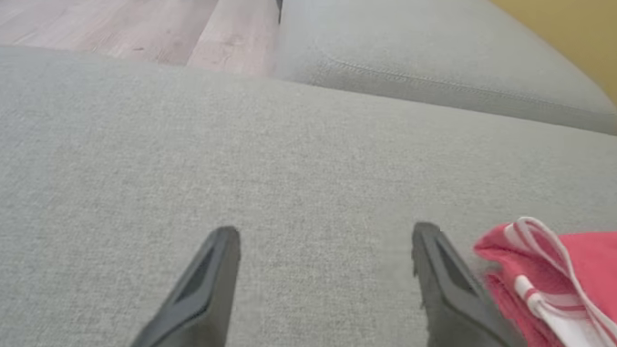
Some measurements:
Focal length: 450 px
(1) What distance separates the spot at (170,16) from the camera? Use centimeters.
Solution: 167.1 cm
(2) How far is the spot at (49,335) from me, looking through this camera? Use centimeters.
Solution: 18.5 cm
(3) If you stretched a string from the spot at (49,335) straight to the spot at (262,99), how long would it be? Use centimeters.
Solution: 26.1 cm
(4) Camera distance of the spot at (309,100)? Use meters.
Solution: 0.416 m
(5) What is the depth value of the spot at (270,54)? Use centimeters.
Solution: 154.5 cm
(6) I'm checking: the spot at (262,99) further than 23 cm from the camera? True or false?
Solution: True
